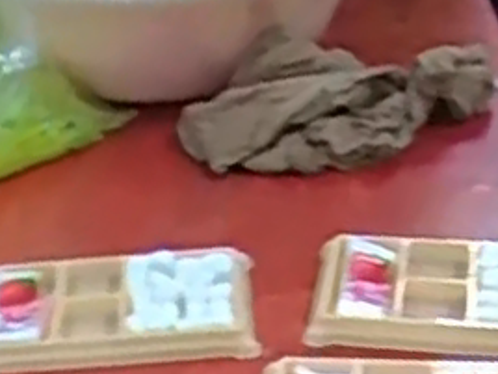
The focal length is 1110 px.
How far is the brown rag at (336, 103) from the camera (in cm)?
64.9
